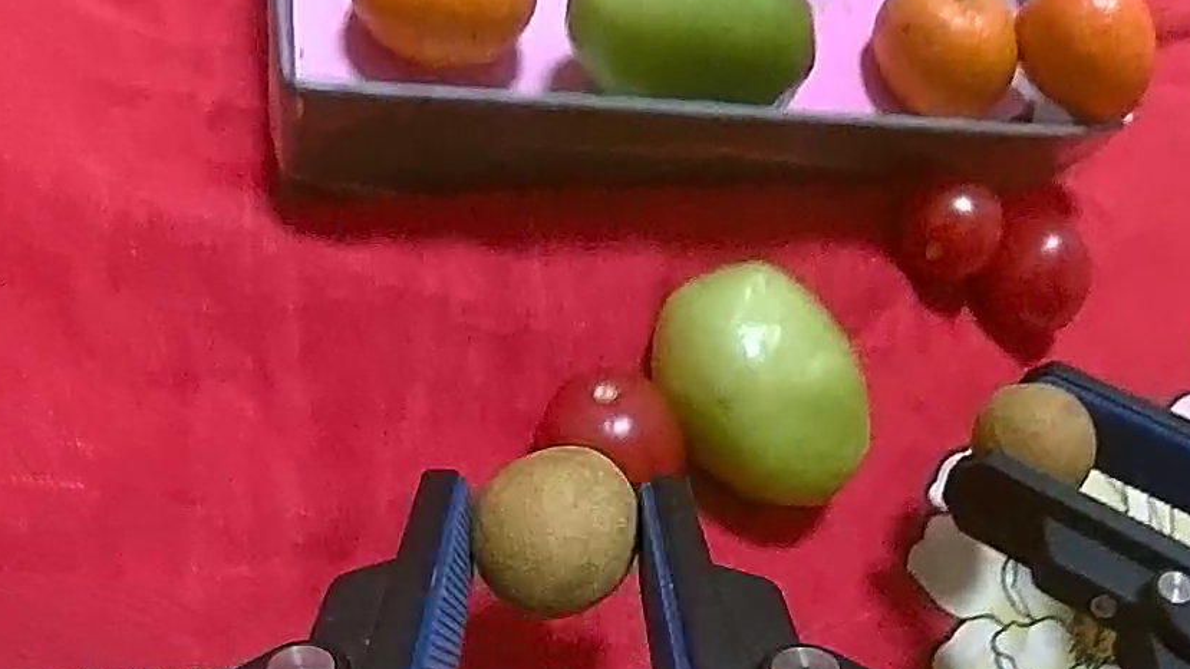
Suppose the small brown fruit at <553, 541> and the green fruit at <761, 379> switched positions. On which side of the small brown fruit at <553, 541> would the green fruit at <761, 379> then be, left or right?
1) right
2) left
2
Suppose a detector swapped the horizontal pixel positions of the green fruit at <761, 379> and the small brown fruit at <553, 541>, with x growing rightward. Would the x-value it gives the green fruit at <761, 379> be too small or too large?
1) too large
2) too small
2
